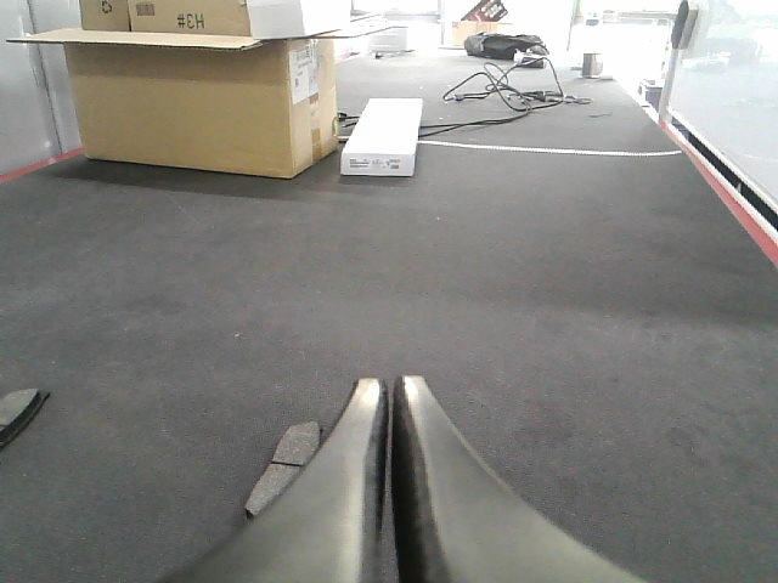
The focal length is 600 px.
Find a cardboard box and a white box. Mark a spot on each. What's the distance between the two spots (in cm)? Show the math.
Cardboard box: at (225, 103), depth ≈ 109.0 cm
White box: at (379, 148), depth ≈ 114.5 cm
Difference in the image plane ≈ 28.5 cm
Depth difference = 114.5 - 109.0 = 5.5 cm
Total distance = sqrt(difference in the image plane^2 + depth difference^2) = sqrt(28.5^2 + 5.5^2) = 29.0 cm
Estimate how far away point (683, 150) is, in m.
1.31
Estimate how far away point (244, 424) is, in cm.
49.9
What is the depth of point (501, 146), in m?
1.37
